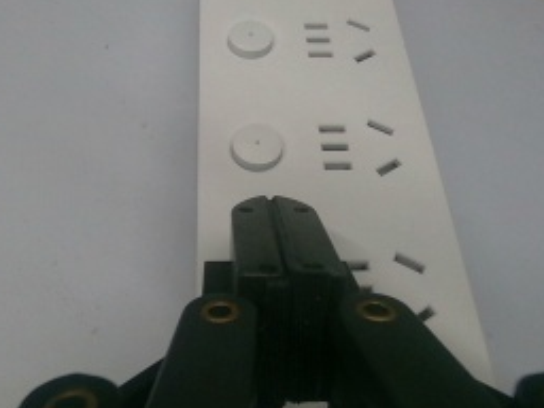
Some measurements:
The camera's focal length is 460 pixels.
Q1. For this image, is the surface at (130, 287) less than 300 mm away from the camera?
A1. yes

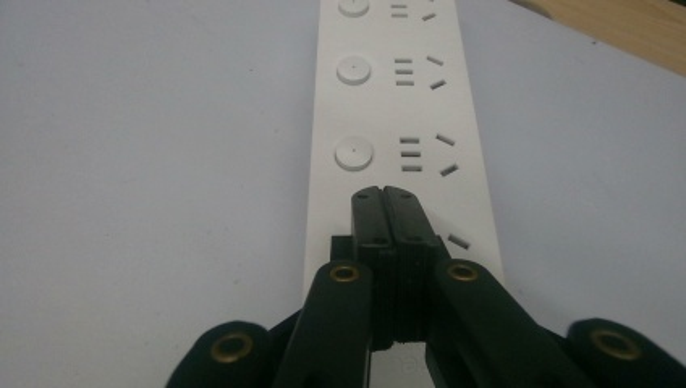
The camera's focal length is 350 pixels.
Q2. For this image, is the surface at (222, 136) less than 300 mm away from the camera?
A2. yes

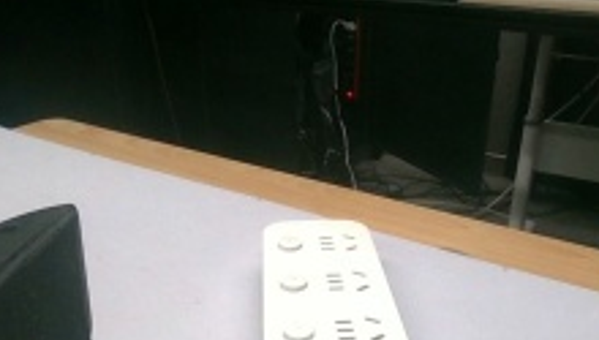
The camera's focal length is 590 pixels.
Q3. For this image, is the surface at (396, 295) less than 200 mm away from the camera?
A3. no

